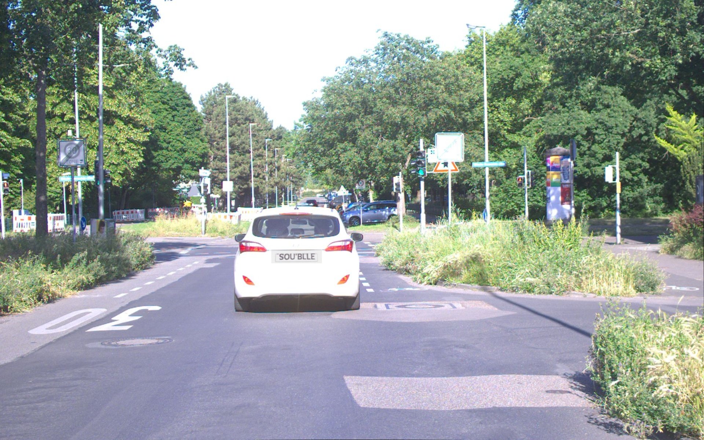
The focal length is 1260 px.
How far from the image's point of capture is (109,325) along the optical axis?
1641 cm

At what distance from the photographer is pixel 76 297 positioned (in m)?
22.3

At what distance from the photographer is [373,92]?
7232cm

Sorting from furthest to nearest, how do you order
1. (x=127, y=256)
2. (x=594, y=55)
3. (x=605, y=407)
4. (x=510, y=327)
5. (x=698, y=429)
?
1. (x=594, y=55)
2. (x=127, y=256)
3. (x=510, y=327)
4. (x=605, y=407)
5. (x=698, y=429)

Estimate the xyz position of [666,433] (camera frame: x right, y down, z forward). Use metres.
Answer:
(1.89, 1.29, 7.50)

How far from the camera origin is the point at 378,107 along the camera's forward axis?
75960 millimetres

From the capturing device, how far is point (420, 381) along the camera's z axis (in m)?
10.6

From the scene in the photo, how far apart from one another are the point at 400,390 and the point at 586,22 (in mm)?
34054

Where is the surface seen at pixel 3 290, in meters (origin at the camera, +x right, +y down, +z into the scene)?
(-5.01, 1.09, 18.17)

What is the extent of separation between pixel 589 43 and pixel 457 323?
98.6 ft

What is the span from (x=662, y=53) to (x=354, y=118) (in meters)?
32.5

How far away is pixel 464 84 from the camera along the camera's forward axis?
7340 cm

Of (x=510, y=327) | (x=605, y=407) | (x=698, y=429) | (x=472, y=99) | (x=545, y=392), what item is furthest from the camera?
(x=472, y=99)

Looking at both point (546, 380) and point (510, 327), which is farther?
point (510, 327)

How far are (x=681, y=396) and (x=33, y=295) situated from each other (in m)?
14.3

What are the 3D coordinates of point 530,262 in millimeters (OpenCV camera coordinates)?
(3069, 790, 21346)

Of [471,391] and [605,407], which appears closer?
[605,407]

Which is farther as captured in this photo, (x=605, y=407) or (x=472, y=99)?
(x=472, y=99)

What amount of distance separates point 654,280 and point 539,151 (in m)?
58.0

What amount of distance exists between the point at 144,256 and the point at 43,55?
28.3 ft

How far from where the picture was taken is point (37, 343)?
47.1 ft

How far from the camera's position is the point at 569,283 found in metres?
20.3

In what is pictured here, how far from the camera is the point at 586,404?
367 inches
